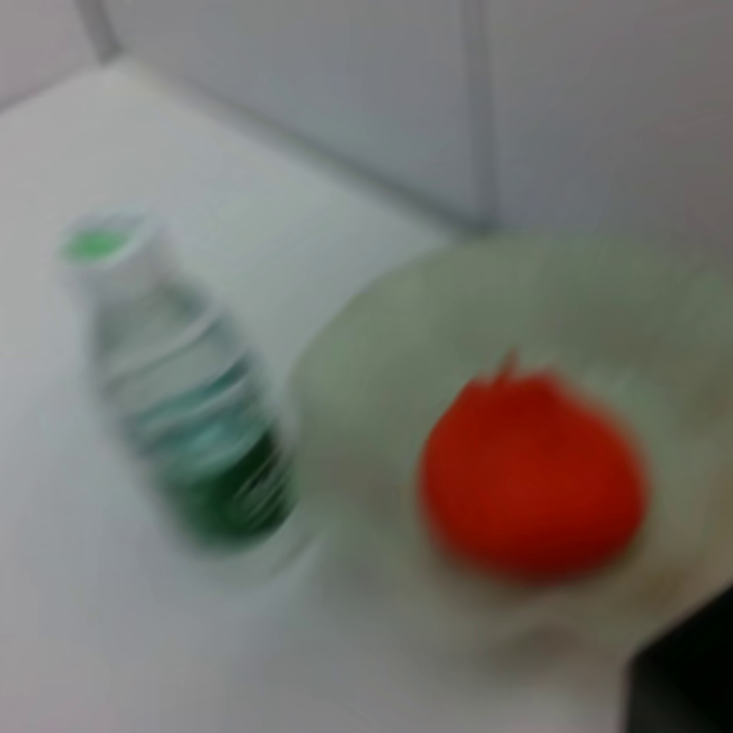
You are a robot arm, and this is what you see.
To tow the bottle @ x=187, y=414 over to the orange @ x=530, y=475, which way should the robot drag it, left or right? Right
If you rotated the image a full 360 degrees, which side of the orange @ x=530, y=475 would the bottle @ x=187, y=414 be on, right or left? Left
